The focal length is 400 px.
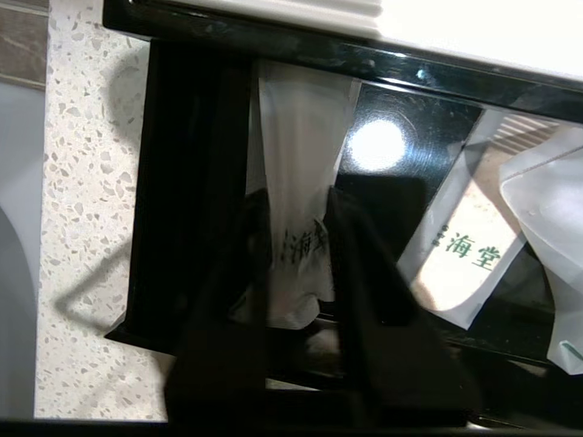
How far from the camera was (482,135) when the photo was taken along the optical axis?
0.146 metres

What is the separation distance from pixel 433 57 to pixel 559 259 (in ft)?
0.278

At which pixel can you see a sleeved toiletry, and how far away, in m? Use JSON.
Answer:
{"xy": [296, 182], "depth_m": 0.123}

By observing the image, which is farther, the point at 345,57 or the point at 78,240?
the point at 78,240

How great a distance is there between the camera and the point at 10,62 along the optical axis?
15.61 inches

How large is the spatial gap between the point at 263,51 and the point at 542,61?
0.066 metres

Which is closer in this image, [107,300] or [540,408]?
[540,408]

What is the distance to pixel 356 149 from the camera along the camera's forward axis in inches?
6.09

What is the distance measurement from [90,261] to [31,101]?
305 millimetres

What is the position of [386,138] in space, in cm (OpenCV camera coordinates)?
(3.5, -3.0, 15.2)

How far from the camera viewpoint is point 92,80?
16.2 cm

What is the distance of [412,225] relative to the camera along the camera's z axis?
15.8 cm

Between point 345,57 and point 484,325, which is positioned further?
point 484,325

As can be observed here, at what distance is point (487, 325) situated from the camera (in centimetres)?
17.0

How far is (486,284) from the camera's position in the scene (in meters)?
0.159

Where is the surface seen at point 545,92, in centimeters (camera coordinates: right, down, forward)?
(6.0, -3.0, 9.9)

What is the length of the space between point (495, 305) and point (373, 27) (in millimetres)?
126

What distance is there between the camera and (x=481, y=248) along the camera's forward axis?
6.12 inches
